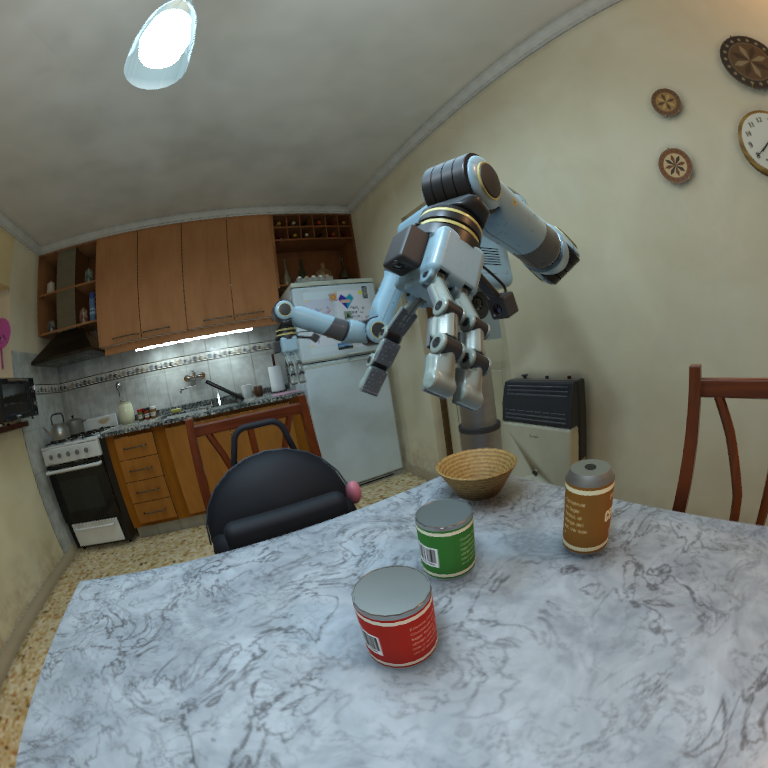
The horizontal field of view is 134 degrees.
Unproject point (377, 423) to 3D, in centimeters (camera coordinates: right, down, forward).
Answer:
(-5.2, 31.4, 259.8)

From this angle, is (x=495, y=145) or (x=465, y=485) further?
(x=495, y=145)

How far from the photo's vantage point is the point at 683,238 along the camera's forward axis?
70.6 cm

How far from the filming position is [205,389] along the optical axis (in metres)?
2.55

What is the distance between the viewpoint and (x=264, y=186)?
6.767 feet

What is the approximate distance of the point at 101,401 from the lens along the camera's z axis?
208.4cm

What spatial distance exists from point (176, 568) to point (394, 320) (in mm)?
540

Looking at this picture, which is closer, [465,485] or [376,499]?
[465,485]

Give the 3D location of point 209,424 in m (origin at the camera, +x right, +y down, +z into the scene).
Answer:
(-0.446, 0.104, 0.756)

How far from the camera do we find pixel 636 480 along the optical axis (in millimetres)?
1032

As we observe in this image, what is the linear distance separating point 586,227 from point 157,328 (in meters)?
2.71

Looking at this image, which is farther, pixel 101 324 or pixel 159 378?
pixel 159 378

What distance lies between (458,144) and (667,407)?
1.68 meters

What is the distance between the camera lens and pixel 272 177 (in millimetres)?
1965

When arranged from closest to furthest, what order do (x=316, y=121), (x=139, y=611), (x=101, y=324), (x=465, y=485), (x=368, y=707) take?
(x=368, y=707), (x=139, y=611), (x=465, y=485), (x=316, y=121), (x=101, y=324)

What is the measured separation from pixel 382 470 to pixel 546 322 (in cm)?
178.1

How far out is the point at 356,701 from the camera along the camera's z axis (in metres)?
0.20

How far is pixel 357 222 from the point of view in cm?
271.7

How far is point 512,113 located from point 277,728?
201.2 cm

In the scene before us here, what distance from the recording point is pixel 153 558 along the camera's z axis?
5.172ft

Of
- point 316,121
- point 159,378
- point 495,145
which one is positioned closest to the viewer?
point 495,145

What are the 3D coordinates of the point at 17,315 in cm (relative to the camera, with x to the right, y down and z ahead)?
(-261.4, -48.9, 124.1)

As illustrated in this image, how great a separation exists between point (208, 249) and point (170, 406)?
4.420 ft
